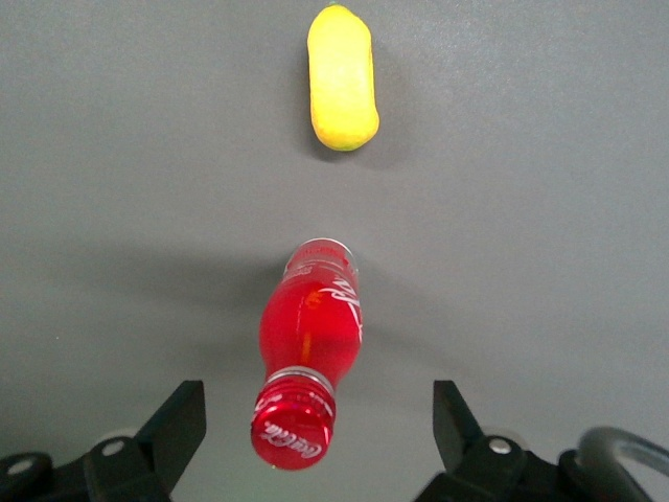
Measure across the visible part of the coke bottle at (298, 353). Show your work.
Physical size ≈ 3.8 cm
Endpoints: (261, 350), (354, 358)
Apparent size = √((354 - 261)² + (358 - 350)²) = 93 px
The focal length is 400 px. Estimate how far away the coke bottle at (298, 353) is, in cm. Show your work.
Depth = focal length · physical size / apparent size = 400 · 3.8 / 93 = 16.3 cm
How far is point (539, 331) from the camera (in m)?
0.319
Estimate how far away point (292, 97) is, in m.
0.274
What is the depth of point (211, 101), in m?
0.274
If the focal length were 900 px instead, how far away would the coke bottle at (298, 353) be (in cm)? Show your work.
Depth = focal length · physical size / apparent size = 900 · 3.8 / 93 = 36.8 cm
